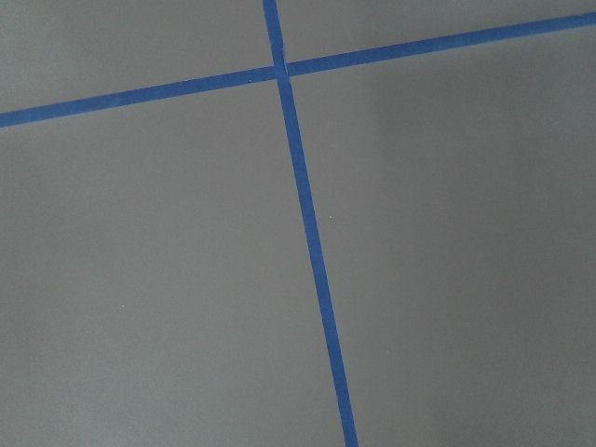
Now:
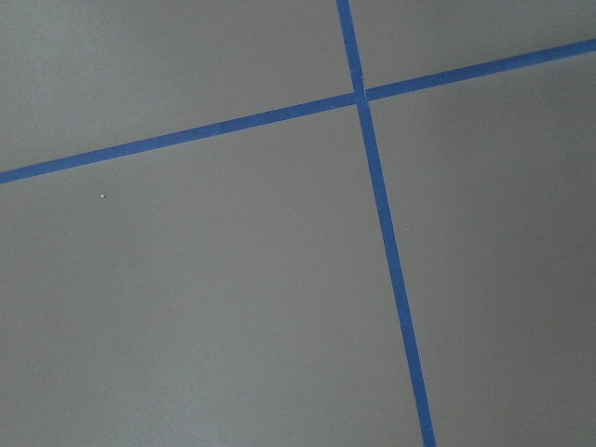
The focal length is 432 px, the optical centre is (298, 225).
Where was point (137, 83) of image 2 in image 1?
[17, 41]
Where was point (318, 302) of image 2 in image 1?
[233, 296]
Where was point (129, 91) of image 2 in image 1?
[8, 50]
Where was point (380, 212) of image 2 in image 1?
[301, 199]
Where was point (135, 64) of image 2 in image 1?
[15, 18]
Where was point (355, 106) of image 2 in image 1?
[275, 81]
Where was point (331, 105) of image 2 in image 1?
[249, 79]
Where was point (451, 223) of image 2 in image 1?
[375, 211]
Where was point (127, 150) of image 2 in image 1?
[5, 121]
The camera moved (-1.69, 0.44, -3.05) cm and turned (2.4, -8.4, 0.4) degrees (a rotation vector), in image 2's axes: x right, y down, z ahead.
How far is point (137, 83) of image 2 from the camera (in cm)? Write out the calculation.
Match in image 1: (17, 41)
Lens distortion: small
Without the rotation = (17, 41) rotated by (-2.4, 8.4, -0.4) degrees = (102, 77)
Shift in x = 102 - 137 = -35 px
Pixels from centre = 102 - 298 = -196 px
Depth = (focal length * move right - pixels from centre * move ahead) / shift = (432 * (-1.69) - (-196) * (-3.05)) / (-35) = (-730.08 - 597.8) / (-35) = -1327.88 / (-35) = 37.9 cm
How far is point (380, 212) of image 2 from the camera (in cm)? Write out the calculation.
Match in image 1: (301, 199)
Lens distortion: small
Without the rotation = (301, 199) rotated by (-2.4, 8.4, -0.4) degrees = (365, 217)
Shift in x = 365 - 380 = -15 px
Pixels from centre = 365 - 298 = 67 px
Depth = (focal length * move right - pixels from centre * move ahead) / shift = (432 * (-1.69) - 67 * (-3.05)) / (-15) = (-730.08 - (-204.35)) / (-15) = -525.73 / (-15) = 35.0 cm
